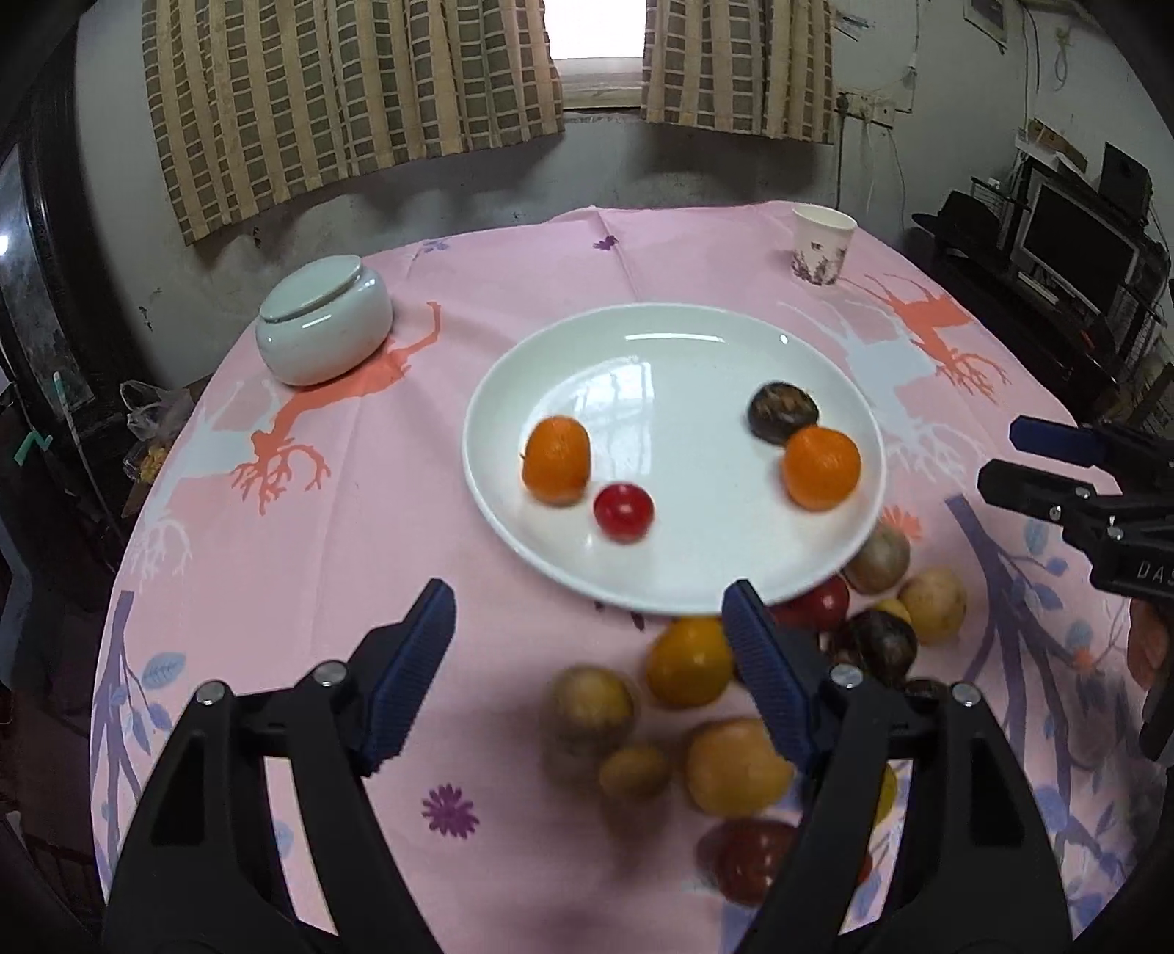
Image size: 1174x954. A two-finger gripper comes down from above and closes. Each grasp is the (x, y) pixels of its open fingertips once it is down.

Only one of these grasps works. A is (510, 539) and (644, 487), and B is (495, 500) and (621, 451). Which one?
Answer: B

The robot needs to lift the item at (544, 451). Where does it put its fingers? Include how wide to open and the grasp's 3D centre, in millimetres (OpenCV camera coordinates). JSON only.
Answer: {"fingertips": [[508, 483], [611, 467]], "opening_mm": 58, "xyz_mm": [-15, 5, 249]}

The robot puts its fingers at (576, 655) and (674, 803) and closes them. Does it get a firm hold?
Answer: Yes

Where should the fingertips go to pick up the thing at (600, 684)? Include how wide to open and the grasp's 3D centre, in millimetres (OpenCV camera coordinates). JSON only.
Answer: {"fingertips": [[541, 682], [681, 787]], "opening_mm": 79, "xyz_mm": [9, 116, 168]}

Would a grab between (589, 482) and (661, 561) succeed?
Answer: No

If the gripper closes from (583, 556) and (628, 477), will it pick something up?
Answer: Yes

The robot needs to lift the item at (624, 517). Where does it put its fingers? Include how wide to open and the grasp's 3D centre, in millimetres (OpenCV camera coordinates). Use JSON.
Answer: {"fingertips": [[574, 518], [672, 521]], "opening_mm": 51, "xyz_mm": [19, 28, 232]}

